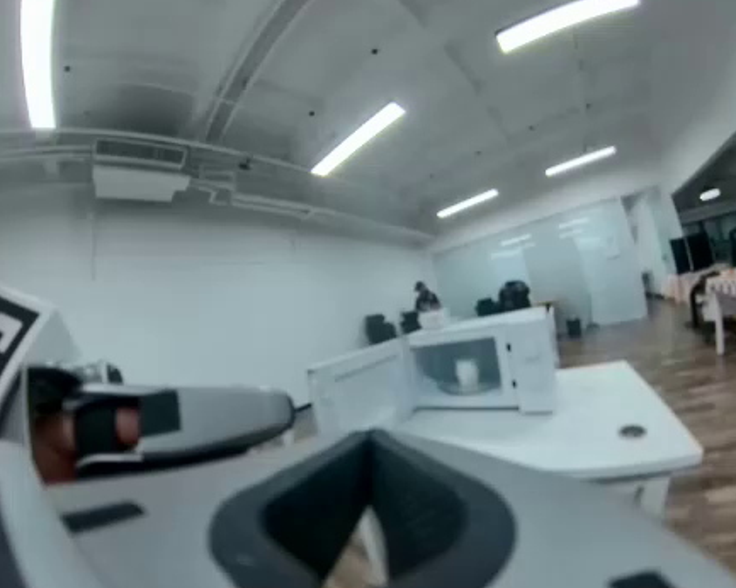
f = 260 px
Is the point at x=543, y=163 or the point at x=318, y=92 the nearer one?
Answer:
point at x=318, y=92
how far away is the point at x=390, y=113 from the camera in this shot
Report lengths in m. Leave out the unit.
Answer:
2.05
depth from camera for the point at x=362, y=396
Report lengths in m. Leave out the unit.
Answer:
0.64
